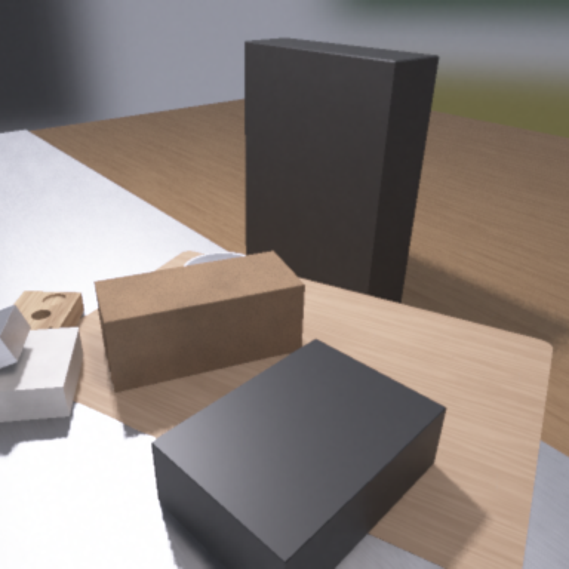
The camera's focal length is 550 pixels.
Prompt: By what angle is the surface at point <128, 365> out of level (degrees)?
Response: 90

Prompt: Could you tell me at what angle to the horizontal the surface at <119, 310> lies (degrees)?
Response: 0

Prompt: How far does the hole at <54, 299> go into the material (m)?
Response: 0.004

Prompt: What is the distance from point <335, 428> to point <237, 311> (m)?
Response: 0.194

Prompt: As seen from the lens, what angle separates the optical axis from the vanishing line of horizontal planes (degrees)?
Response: 29

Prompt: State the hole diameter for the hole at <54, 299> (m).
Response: 0.030

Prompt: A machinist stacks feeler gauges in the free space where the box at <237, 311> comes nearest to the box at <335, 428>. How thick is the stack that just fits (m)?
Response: 0.069

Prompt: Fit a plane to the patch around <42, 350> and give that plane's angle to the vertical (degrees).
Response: 90

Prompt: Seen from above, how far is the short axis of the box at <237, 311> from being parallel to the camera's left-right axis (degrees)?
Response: 66

